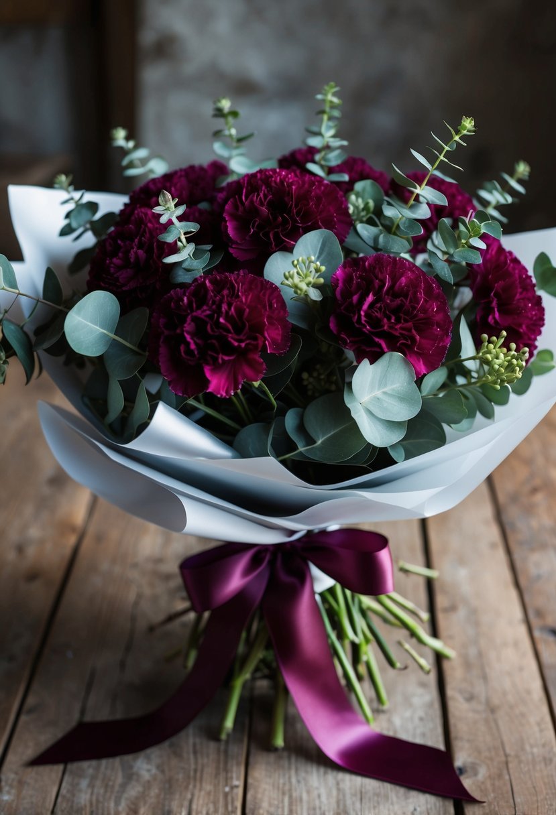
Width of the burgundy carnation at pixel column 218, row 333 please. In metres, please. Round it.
0.07 metres
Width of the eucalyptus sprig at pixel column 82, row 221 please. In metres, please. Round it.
0.03 metres
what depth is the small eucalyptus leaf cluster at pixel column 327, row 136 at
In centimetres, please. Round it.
73 centimetres
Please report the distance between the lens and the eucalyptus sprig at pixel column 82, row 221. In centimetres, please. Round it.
73 centimetres
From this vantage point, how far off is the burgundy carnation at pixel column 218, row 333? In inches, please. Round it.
24 inches
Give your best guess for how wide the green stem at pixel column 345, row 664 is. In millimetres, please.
6 millimetres
